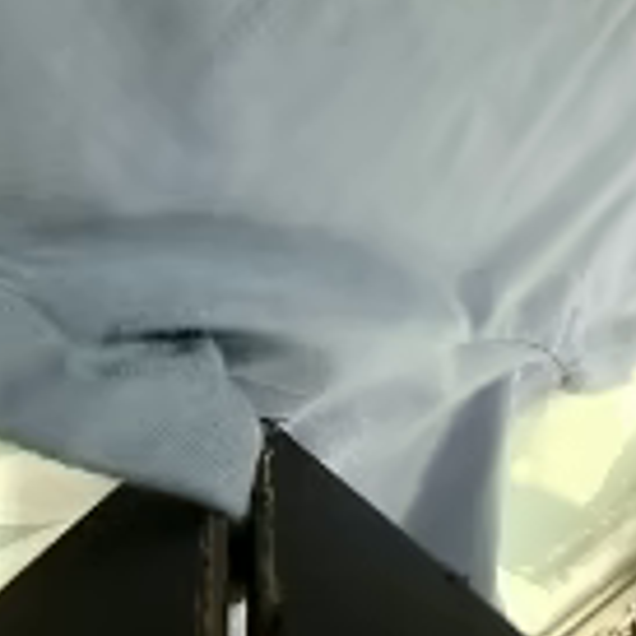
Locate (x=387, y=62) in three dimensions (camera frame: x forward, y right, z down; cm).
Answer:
(19.3, 1.2, -4.4)

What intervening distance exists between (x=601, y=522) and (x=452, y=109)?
0.351 m

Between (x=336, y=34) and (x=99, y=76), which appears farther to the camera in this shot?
(x=336, y=34)

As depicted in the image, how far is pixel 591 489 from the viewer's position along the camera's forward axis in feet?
1.565

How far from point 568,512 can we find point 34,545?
327 millimetres

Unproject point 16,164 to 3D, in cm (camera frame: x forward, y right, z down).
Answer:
(13.5, -3.7, -1.9)

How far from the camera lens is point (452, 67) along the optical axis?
210mm

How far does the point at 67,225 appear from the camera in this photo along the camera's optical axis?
14.7 centimetres

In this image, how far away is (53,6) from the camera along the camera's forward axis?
12.9 centimetres

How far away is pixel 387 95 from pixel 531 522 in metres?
0.271

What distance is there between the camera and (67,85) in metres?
0.136

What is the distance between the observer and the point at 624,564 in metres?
0.621

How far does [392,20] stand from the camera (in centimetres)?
18.7

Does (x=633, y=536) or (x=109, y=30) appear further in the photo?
(x=633, y=536)

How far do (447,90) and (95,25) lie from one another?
9.3 cm

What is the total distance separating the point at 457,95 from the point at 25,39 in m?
0.108

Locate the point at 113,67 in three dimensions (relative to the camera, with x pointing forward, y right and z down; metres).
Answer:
(0.141, -0.026, -0.032)

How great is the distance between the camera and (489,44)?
21.7 cm

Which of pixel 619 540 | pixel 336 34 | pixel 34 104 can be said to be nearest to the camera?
pixel 34 104

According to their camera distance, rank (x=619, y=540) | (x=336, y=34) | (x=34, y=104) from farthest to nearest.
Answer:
(x=619, y=540) > (x=336, y=34) > (x=34, y=104)

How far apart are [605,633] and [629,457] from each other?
180 mm

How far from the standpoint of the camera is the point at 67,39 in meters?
0.133
